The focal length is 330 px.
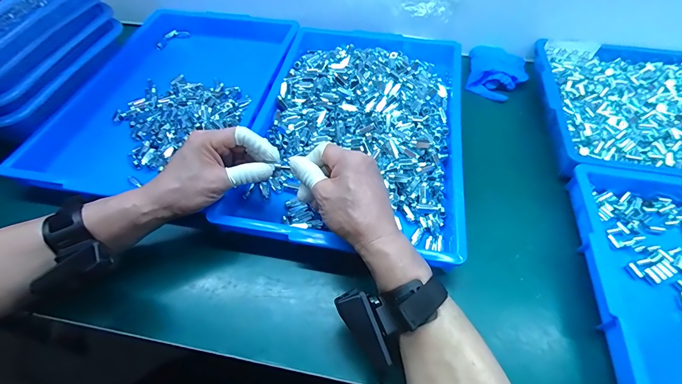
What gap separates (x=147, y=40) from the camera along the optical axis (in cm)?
62.0

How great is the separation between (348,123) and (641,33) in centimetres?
61.3

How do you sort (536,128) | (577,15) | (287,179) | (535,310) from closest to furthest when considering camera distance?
1. (535,310)
2. (287,179)
3. (536,128)
4. (577,15)

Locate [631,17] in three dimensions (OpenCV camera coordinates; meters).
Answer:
(0.538, -0.322, 0.619)

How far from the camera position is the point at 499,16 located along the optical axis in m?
0.653

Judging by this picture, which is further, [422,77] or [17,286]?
[422,77]

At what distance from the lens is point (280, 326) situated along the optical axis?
0.360 m

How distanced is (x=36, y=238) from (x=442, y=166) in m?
0.447

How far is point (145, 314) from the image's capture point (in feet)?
1.199

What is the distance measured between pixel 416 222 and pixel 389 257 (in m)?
0.132

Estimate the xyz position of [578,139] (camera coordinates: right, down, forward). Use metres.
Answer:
(0.327, -0.072, 0.460)

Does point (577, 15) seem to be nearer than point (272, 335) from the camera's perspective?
No

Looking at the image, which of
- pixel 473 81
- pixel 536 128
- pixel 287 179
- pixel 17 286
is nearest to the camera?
pixel 17 286

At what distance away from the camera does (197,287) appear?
38.8 cm

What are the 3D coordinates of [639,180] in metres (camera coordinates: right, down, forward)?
(0.374, -0.015, 0.420)

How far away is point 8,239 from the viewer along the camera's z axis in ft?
1.046

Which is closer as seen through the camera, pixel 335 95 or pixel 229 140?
pixel 229 140

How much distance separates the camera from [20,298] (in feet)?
1.038

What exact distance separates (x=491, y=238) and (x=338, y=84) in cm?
29.4

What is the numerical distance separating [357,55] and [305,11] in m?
0.292

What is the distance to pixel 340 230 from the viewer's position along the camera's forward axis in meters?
0.316

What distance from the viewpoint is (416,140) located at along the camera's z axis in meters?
0.439

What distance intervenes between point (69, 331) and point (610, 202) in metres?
1.260
